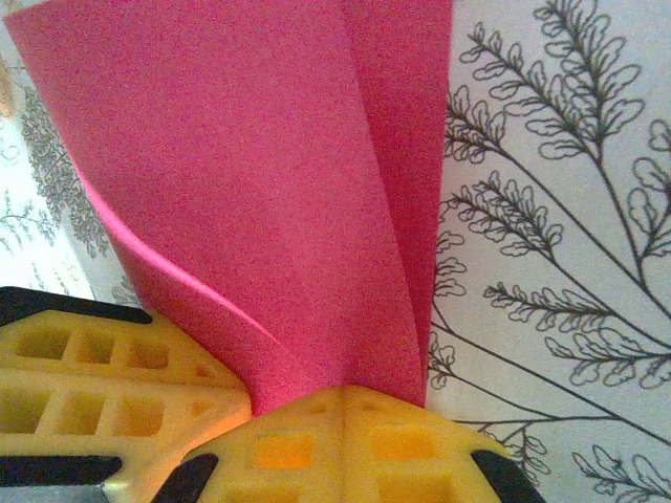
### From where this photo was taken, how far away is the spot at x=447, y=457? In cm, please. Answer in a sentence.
Measured from the camera, the spot at x=447, y=457 is 6.2 centimetres away.

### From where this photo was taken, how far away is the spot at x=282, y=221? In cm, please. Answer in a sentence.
Measured from the camera, the spot at x=282, y=221 is 9.1 centimetres away.

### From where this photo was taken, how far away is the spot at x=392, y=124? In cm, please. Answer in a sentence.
Measured from the camera, the spot at x=392, y=124 is 7.0 centimetres away.

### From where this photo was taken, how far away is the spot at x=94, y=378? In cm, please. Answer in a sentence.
Measured from the camera, the spot at x=94, y=378 is 9.5 centimetres away.

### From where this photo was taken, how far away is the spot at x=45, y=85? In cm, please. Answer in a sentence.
Measured from the camera, the spot at x=45, y=85 is 11.9 centimetres away.

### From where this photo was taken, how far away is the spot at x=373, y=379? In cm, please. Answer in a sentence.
Measured from the camera, the spot at x=373, y=379 is 8.7 centimetres away.

